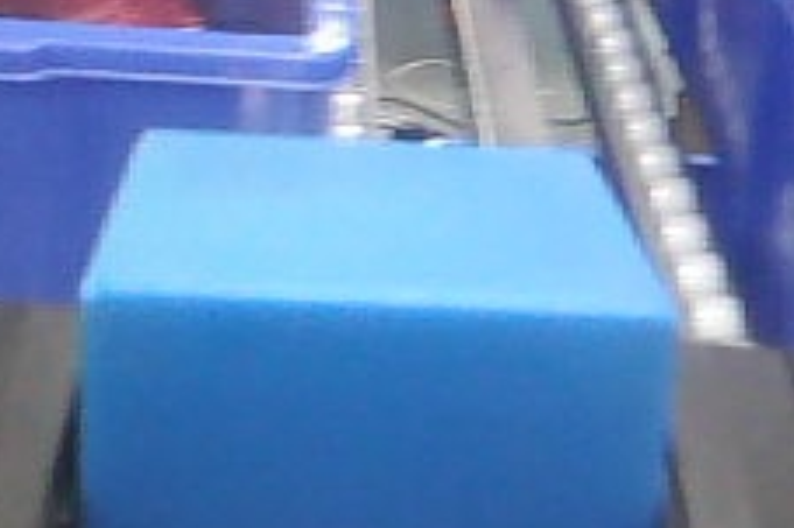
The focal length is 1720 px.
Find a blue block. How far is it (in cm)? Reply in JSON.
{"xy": [379, 379], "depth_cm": 9.4}
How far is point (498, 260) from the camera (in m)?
0.098
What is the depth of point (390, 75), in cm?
101.4
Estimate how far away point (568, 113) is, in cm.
104.7
